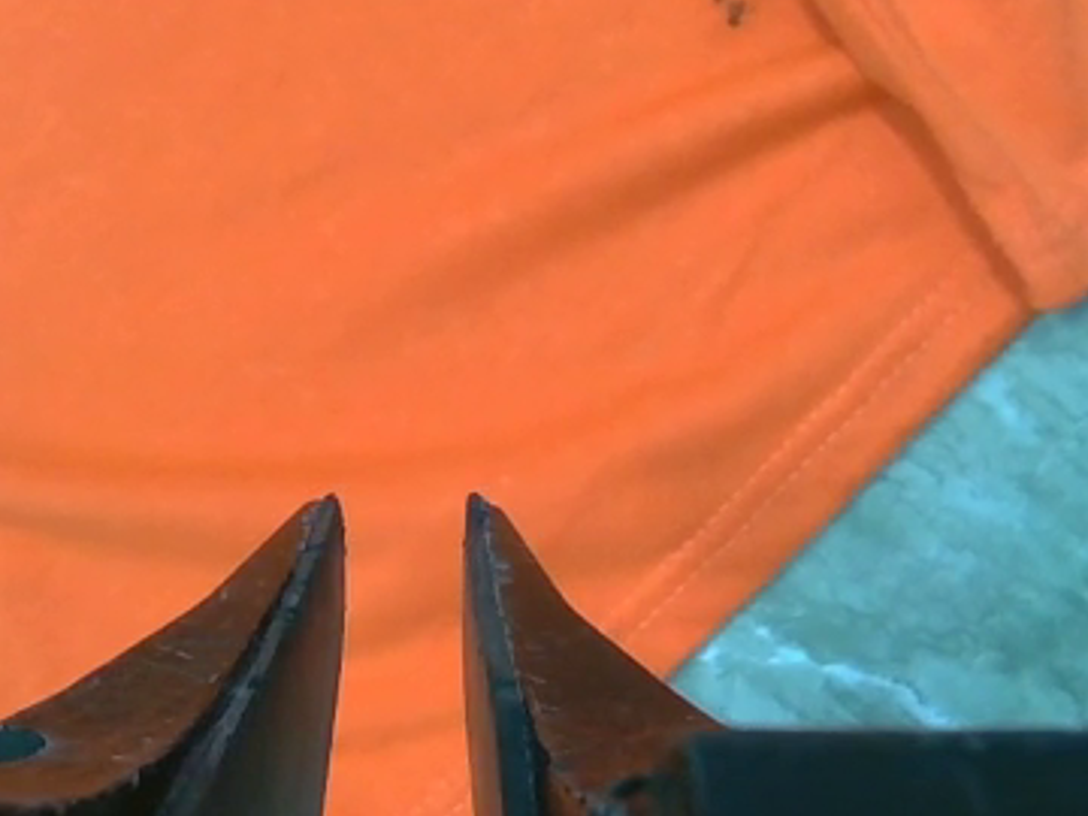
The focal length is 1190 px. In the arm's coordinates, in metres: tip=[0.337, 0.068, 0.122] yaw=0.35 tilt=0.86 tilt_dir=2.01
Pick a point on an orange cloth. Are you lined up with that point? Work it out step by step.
Orange cloth: pixel (58, 122)
Spot straight below the gripper: (473, 463)
Gap right in the image: about -0.094 m
Gap up in the image: about 0.076 m
Image right, in the arm's axes = (cos(yaw), sin(yaw)) = (cos(0.35), sin(0.35)) = (0.939, 0.343)
Image up, in the arm's axes = (-sin(yaw), cos(yaw)) = (-0.343, 0.939)
Move = gap right * image right + gap up * image up = -0.094 * (0.939, 0.343) + 0.076 * (-0.343, 0.939) = (-0.114, 0.039) m
Target = tip + move = (0.337, 0.068) + (-0.114, 0.039) = (0.223, 0.107) m
Distance to move = sqrt((-0.114)^2 + 0.039^2) = 0.120 m
Lined up (within 0.02 m)? 0.120 >= 0.02, so no
